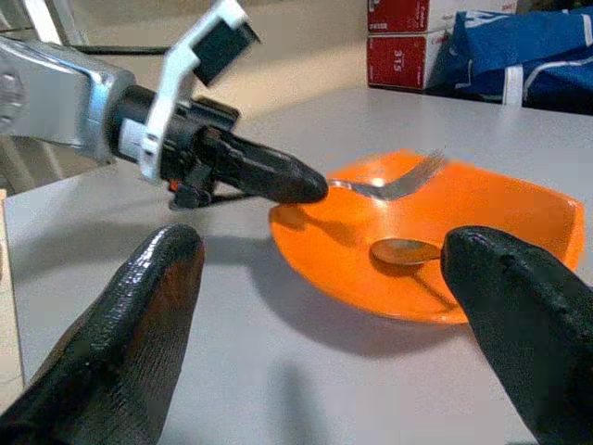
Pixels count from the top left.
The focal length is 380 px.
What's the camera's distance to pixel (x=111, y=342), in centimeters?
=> 5.9
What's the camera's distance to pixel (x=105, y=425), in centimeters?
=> 5.8
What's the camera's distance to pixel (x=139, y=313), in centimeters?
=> 6.5
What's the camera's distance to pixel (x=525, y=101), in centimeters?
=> 59.8
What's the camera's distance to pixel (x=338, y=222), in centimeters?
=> 31.0
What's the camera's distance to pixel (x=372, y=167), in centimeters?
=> 32.7
